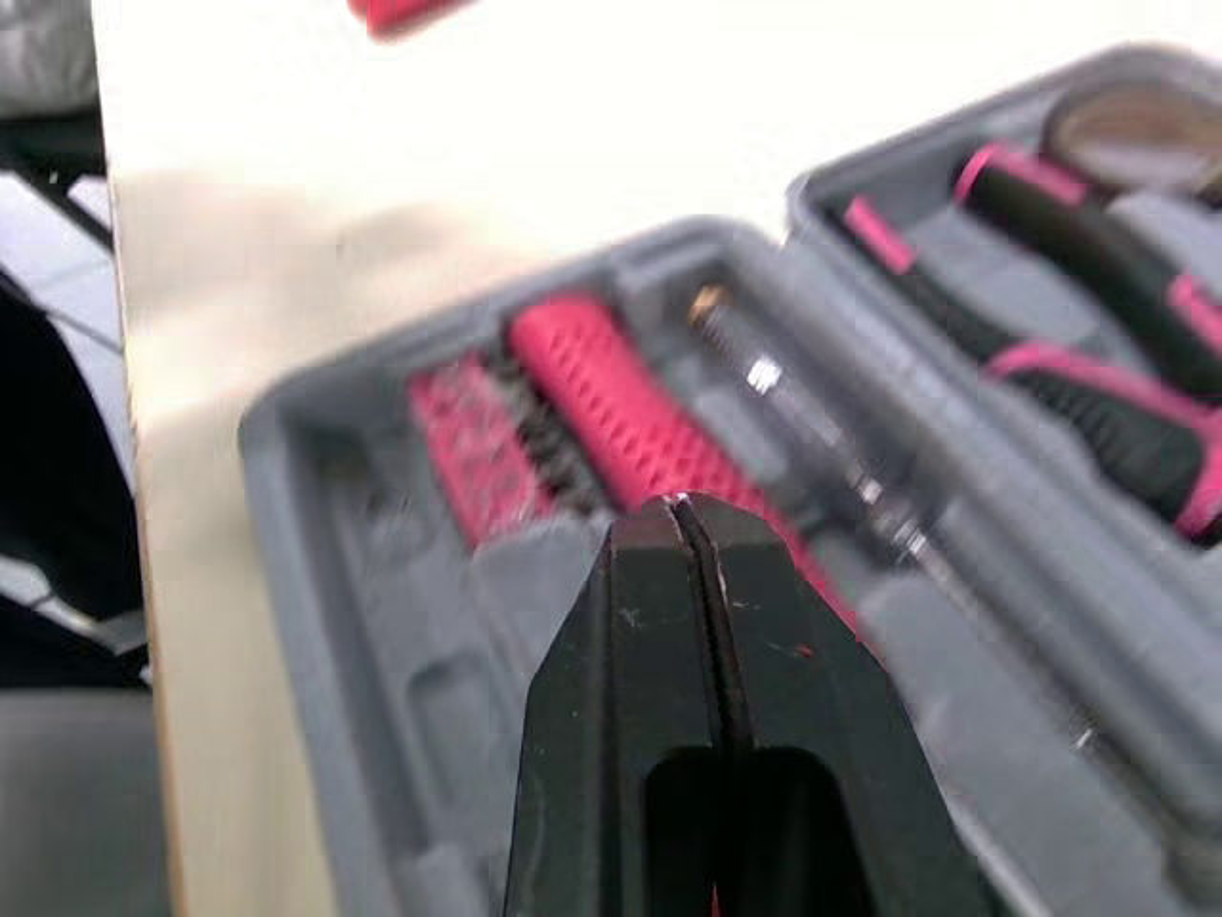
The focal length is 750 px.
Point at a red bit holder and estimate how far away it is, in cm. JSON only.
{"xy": [493, 491], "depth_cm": 14.1}
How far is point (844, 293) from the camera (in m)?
0.156
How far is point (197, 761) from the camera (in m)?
0.137
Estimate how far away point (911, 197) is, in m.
0.185
